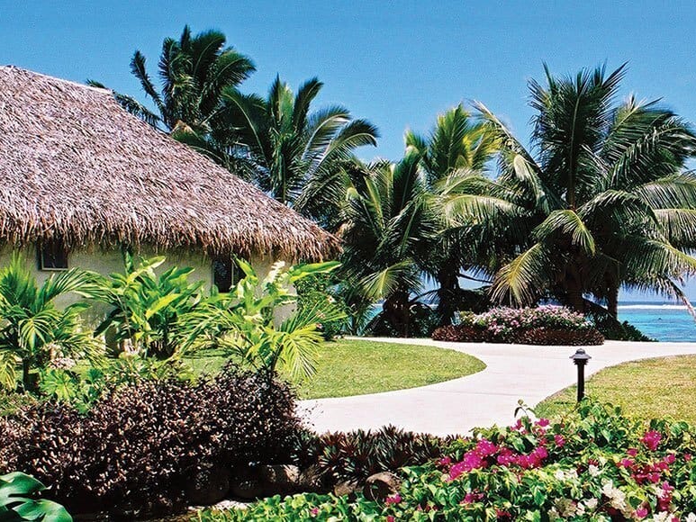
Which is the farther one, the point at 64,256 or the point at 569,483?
the point at 64,256

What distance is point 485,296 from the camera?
2256cm

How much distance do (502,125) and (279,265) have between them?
14.7 metres

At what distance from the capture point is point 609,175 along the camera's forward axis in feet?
65.0

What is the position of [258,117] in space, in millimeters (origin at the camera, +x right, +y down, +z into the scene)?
(-2853, -4596, 24563)

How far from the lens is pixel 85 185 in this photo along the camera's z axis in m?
13.7

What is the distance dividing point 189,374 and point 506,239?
1623 cm

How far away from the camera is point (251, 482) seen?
555 centimetres

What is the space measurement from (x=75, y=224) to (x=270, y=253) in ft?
14.6

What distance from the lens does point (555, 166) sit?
20830mm

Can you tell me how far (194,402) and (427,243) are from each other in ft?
54.6

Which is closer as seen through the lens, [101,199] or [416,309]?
[101,199]

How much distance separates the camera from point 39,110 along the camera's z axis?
51.2ft

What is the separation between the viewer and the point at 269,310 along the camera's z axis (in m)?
7.41

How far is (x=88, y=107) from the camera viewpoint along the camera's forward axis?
17.0 m

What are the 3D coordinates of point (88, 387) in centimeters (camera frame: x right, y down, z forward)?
(-189, 92, 558)

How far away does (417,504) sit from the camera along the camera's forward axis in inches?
130

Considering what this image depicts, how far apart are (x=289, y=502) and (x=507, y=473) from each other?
3.49 ft

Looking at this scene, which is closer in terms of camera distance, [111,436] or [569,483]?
[569,483]

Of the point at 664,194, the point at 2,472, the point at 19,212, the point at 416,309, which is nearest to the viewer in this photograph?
the point at 2,472

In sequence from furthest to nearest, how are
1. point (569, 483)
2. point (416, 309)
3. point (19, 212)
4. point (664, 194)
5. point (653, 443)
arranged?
point (416, 309)
point (664, 194)
point (19, 212)
point (653, 443)
point (569, 483)

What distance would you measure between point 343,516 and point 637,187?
18034 mm

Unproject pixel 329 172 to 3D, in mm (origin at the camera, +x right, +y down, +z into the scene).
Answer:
(-615, -2878, 24932)
